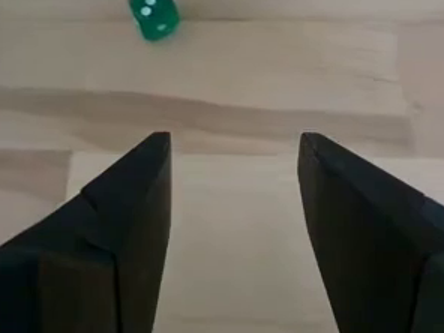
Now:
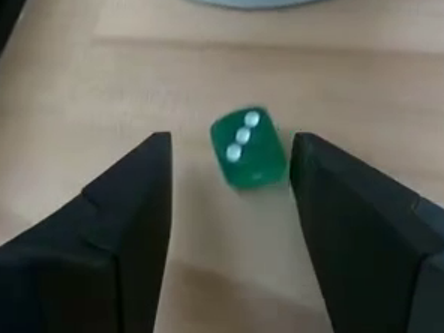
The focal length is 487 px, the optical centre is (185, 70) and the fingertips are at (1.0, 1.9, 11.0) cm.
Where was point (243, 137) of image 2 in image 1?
[151, 1]
